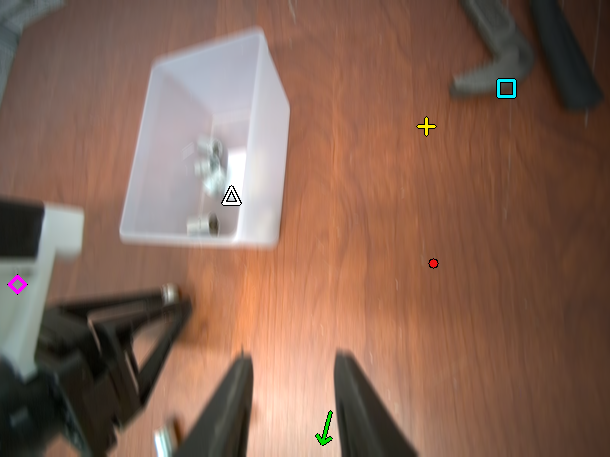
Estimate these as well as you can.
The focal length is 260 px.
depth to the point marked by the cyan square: 18.6cm.
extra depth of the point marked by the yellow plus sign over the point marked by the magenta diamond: 6.9cm.
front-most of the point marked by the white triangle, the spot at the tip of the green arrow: The spot at the tip of the green arrow.
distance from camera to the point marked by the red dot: 18.2cm.
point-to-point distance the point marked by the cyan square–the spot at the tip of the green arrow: 26.8cm.
